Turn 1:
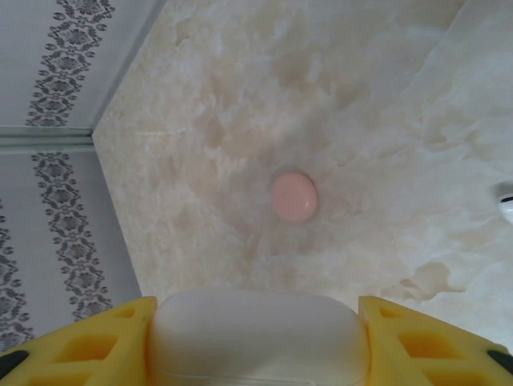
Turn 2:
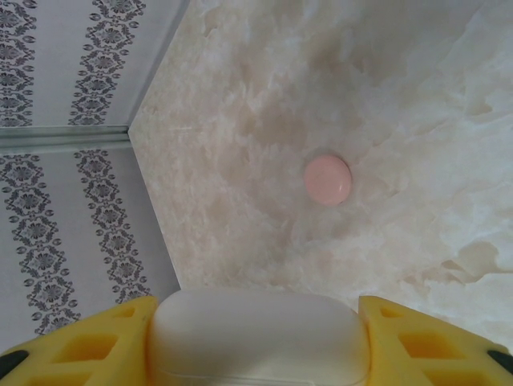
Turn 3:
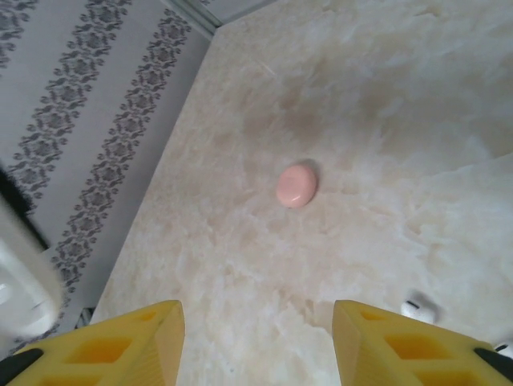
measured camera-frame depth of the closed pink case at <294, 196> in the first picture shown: 30 centimeters
